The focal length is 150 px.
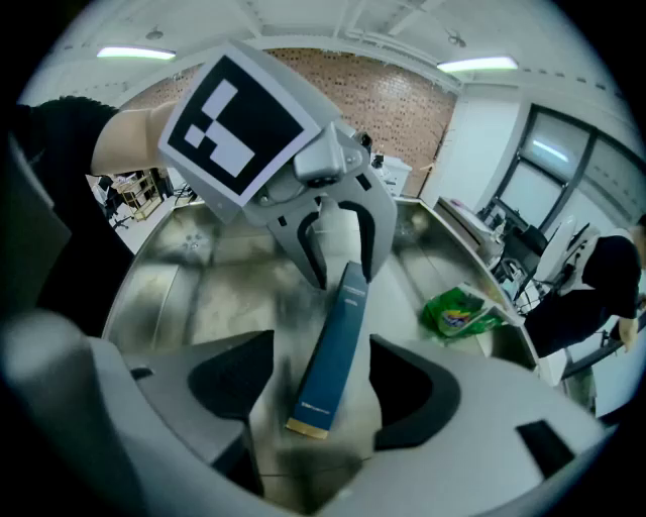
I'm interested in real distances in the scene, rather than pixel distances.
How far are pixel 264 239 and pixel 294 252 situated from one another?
0.157 m

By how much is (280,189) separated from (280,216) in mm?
24

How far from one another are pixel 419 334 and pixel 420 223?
0.686 feet

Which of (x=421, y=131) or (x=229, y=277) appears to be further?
(x=421, y=131)

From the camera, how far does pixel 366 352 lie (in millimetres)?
157

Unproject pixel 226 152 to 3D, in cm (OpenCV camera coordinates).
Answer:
(-6.6, -7.1, 8.3)

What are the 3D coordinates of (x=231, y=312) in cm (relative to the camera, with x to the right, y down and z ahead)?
(-11.9, 7.3, 17.6)

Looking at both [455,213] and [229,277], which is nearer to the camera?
[229,277]

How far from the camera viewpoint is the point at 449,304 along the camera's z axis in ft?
0.486

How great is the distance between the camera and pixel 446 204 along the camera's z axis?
1.339m

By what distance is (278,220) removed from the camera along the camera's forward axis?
13.7 centimetres

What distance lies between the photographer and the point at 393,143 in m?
2.228

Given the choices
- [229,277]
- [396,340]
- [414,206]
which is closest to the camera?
[396,340]

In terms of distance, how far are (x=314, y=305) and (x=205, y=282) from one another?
177 mm

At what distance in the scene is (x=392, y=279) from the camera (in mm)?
241

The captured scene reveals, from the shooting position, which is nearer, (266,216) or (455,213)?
(266,216)

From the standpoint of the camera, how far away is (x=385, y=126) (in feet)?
6.715

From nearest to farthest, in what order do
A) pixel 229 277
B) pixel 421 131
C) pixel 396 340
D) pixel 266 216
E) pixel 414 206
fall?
pixel 266 216 → pixel 396 340 → pixel 229 277 → pixel 414 206 → pixel 421 131

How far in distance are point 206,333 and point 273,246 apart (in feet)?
0.568

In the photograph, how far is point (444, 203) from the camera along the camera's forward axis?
1364 mm

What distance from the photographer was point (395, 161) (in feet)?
7.798

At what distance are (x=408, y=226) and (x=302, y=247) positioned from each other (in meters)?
0.263

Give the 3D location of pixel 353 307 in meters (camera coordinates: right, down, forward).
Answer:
(0.035, 0.057, 0.164)
